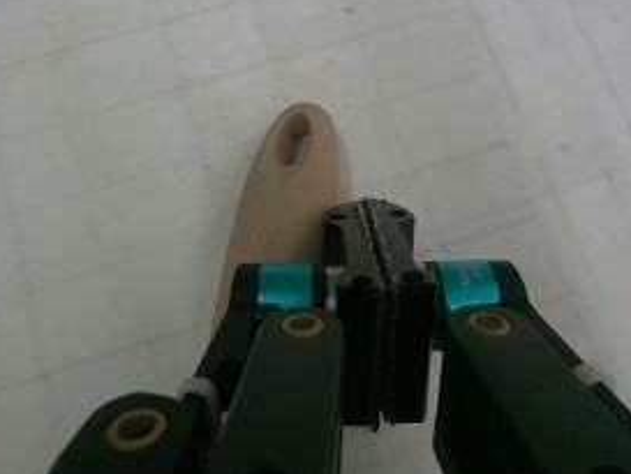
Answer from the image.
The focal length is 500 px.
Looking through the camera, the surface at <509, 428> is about 0.05 m away.
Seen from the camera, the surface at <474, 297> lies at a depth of 0.07 m.
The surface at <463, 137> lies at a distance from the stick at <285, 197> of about 0.05 m.
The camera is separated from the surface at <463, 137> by 0.12 m.
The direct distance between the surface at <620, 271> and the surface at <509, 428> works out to 0.08 m.
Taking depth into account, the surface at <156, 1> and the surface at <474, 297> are 0.11 m apart.
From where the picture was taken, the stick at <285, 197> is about 0.09 m away.
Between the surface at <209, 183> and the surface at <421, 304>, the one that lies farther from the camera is the surface at <209, 183>.
